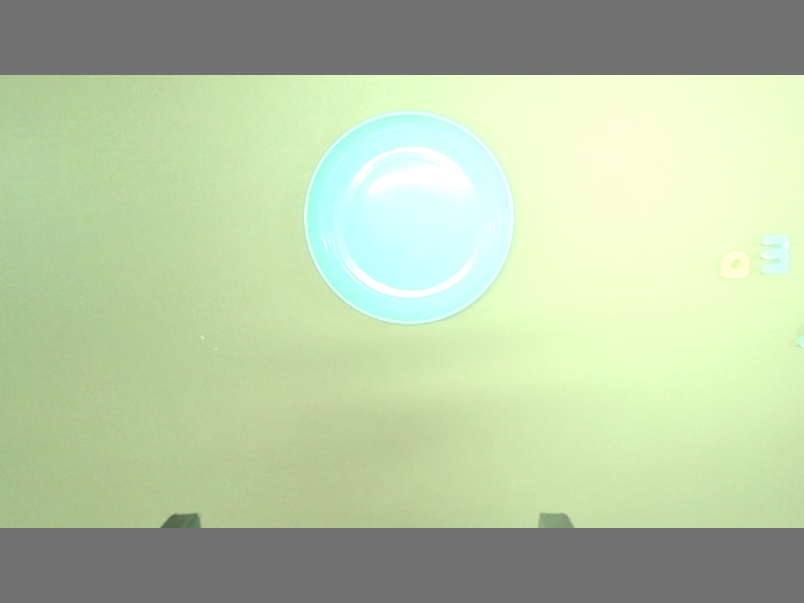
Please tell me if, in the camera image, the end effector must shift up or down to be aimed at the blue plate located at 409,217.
up
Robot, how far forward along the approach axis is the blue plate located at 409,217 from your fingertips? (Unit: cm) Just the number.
40.0
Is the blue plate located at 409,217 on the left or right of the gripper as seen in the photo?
right
